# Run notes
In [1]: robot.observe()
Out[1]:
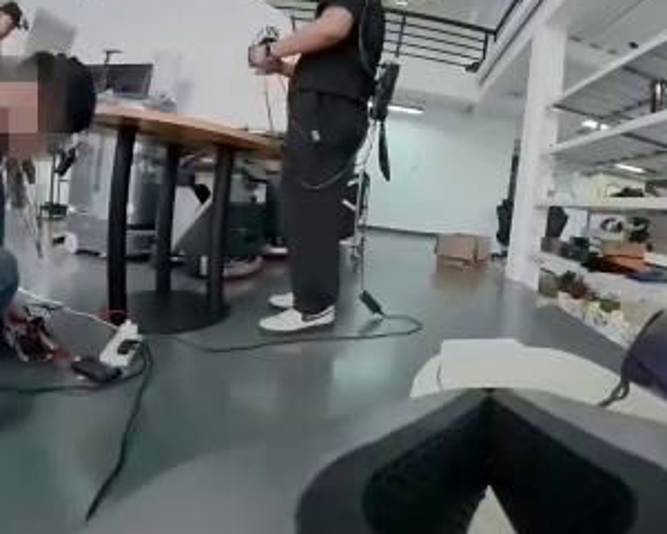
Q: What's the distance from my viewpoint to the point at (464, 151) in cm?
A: About 533 cm.
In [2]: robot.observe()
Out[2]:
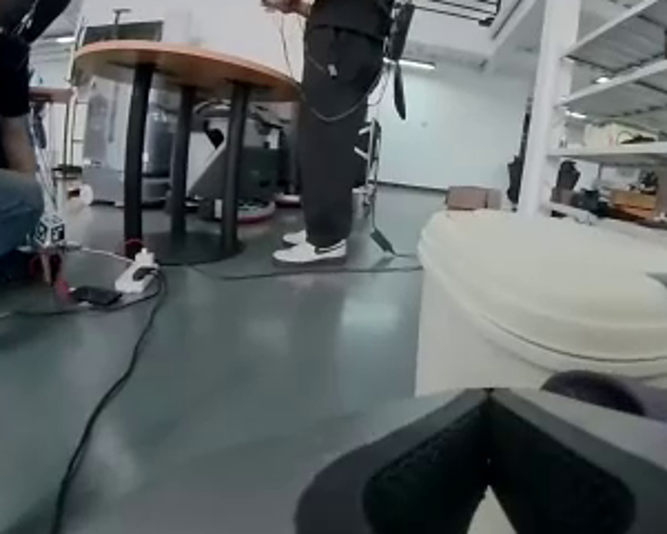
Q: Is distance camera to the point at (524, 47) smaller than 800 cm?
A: Yes.
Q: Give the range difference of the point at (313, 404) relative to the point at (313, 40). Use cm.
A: About -54 cm.
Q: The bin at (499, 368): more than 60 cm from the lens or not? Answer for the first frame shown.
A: No.
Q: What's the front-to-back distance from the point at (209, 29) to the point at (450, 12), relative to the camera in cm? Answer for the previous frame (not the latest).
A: About 273 cm.
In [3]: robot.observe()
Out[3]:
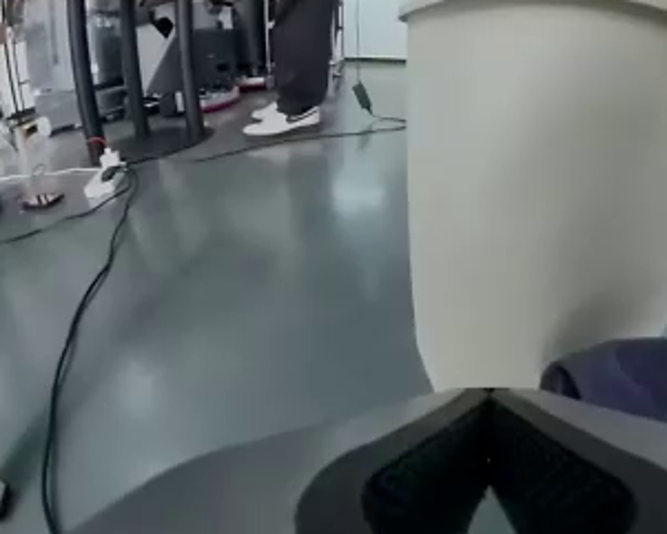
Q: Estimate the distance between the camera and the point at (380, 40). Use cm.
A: About 473 cm.
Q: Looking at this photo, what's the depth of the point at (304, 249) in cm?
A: About 65 cm.
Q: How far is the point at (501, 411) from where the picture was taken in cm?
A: About 9 cm.
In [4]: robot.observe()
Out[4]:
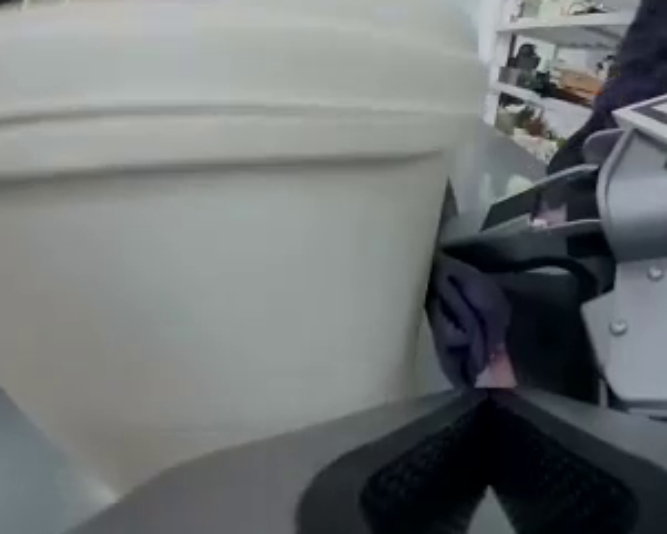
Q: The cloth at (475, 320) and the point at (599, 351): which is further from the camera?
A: The cloth at (475, 320).
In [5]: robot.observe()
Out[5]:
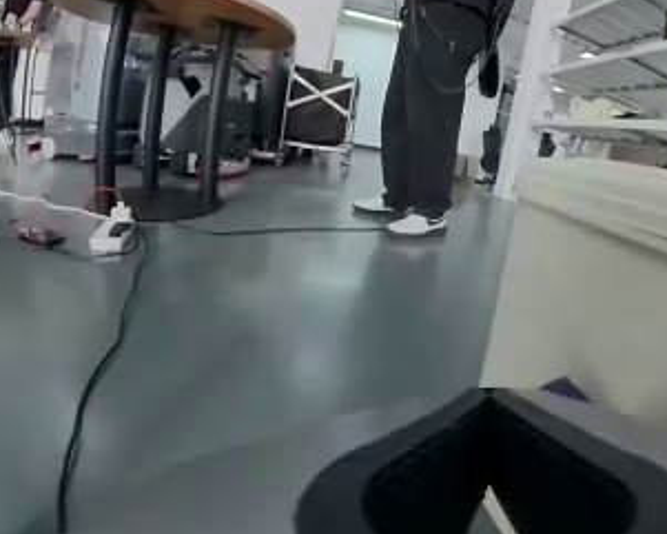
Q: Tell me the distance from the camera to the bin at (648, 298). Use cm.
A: About 14 cm.
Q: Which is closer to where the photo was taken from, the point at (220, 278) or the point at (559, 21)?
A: The point at (220, 278).
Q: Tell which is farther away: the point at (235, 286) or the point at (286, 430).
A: The point at (235, 286).
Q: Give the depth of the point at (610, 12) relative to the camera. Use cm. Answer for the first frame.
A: About 169 cm.
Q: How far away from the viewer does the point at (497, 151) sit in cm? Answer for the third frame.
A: About 13 cm.
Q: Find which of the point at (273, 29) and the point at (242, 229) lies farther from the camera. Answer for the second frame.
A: The point at (273, 29).
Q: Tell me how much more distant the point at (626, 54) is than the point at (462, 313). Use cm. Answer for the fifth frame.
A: About 27 cm.
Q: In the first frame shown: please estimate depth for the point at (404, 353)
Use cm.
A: About 129 cm.
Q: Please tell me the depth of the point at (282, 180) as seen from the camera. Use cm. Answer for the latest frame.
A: About 220 cm.
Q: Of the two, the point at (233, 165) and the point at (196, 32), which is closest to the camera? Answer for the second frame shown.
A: The point at (233, 165).
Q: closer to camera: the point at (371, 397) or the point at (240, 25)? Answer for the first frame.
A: The point at (371, 397).
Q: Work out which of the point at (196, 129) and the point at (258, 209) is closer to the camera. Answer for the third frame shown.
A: The point at (258, 209).
